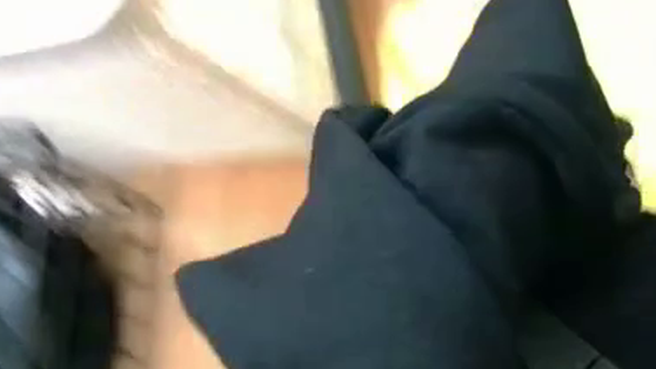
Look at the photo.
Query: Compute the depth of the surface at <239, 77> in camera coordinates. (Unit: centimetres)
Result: 31.4 centimetres
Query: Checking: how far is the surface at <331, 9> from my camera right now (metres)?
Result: 0.363 metres
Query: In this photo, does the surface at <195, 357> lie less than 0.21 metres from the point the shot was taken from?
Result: No
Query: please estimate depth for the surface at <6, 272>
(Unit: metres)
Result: 0.407 metres
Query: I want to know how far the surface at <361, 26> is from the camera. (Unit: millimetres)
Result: 429 millimetres
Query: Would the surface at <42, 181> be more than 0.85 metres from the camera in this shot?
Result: No
